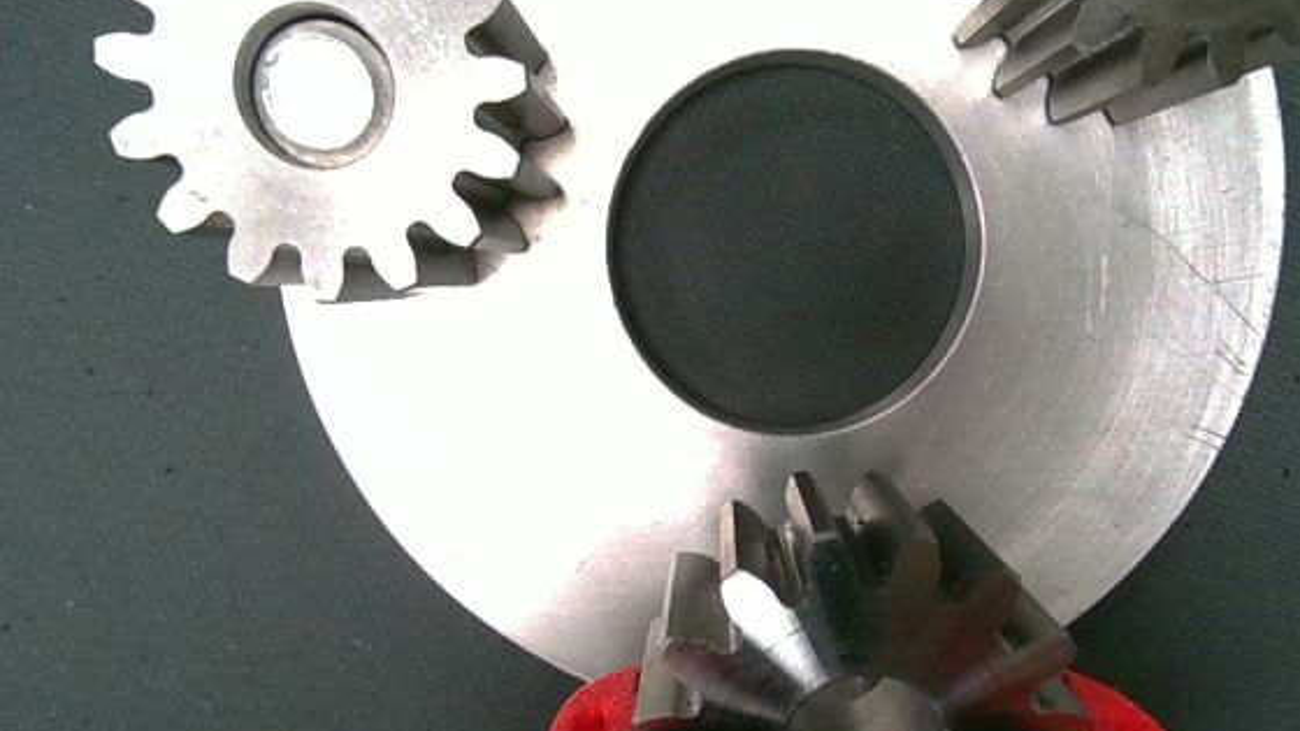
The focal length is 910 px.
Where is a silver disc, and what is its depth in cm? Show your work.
Pixel: (497, 416)
Opposite edges: (286, 294), (1273, 294)
Span in the image = 1273 - 286 = 987 px
True span ≈ 13.9 cm
Distance = focal length · true span / span in the image = 910 · 13.9 / 987 = 12.8 cm
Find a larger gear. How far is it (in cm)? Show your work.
Pixel: (337, 68)
Opposite edges: (154, 105), (551, 105)
Span in the image = 551 - 154 = 397 px
True span ≈ 4.0 cm
Distance = focal length · true span / span in the image = 910 · 4.0 / 397 = 9.2 cm
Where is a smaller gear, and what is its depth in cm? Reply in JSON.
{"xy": [860, 706], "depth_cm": 8.2}
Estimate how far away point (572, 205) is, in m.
0.12
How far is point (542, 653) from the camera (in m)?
0.14
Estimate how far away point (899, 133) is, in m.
0.13
